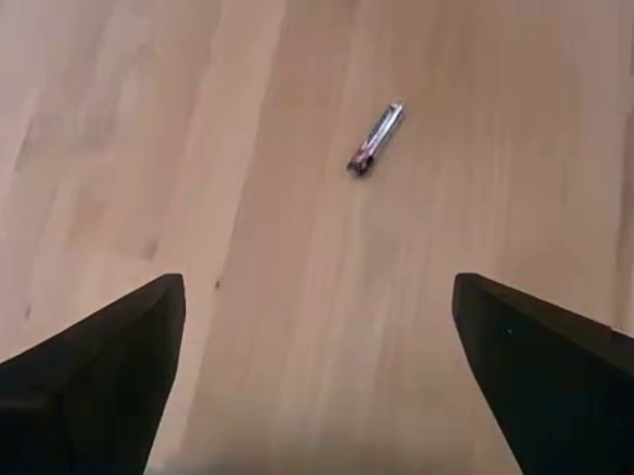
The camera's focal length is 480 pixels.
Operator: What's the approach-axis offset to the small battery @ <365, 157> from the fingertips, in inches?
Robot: 6.1 inches more.
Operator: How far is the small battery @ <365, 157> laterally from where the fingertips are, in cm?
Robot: Close to 3.3 centimeters to the right.
